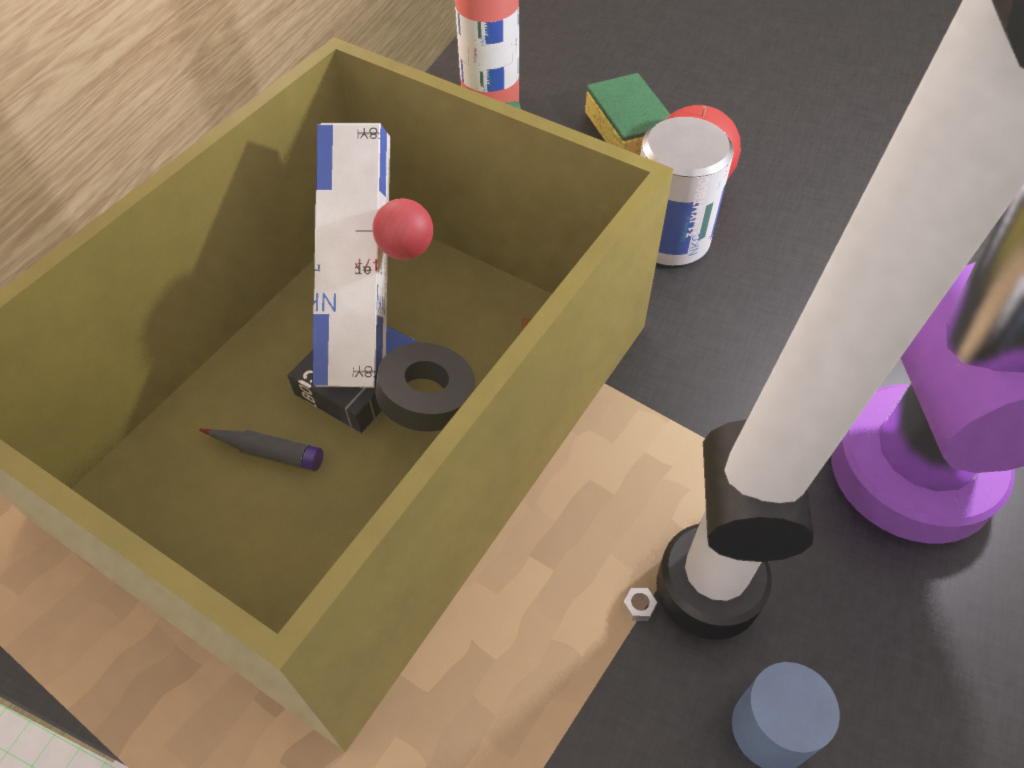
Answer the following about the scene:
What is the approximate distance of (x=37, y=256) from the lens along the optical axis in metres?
0.891

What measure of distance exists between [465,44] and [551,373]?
423 mm

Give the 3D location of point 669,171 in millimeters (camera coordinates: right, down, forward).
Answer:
(107, -145, 566)

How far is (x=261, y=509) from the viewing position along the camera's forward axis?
606 millimetres

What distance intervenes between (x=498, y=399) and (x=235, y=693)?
0.865 ft

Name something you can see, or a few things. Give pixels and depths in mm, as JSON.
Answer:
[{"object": "ball", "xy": [402, 229], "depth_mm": 570}, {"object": "sponge", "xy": [624, 110], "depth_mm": 824}]

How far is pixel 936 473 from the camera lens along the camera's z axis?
55.9 cm

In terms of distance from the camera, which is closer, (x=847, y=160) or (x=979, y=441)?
(x=979, y=441)

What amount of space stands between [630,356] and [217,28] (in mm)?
709

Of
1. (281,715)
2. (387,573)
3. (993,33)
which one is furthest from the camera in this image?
(281,715)

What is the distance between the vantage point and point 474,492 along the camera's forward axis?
50.5cm

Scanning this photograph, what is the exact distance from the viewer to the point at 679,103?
2.899 ft

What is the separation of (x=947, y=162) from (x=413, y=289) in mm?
527

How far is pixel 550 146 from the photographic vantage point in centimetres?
60.0

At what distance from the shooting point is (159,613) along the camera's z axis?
551mm

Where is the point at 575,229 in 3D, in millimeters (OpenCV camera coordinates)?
(50, -121, 649)

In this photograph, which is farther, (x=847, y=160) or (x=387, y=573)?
(x=847, y=160)

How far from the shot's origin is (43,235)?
0.889 meters
